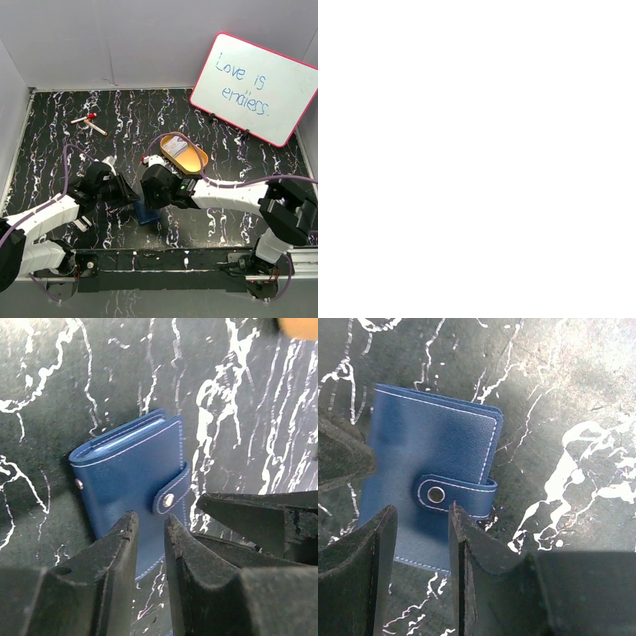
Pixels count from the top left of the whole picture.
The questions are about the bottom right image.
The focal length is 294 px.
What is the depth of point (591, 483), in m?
0.166
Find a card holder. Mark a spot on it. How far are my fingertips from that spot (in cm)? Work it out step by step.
Where the fingertips would meet: at (420, 511), depth ≈ 14.9 cm
Card holder: at (433, 446), depth ≈ 16.3 cm
Forward = object depth − fingertip depth = 16.3 − 14.9 = 1.4 cm
Right of the fingertips ≈ 0.6 cm
Down from the fingertips ≈ -3.4 cm
Total distance = √(forward² + right² + down²) = √(1.4² + 0.6² + (-3.4)²) = 3.7 cm
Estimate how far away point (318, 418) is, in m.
0.114
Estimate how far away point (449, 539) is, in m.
0.160
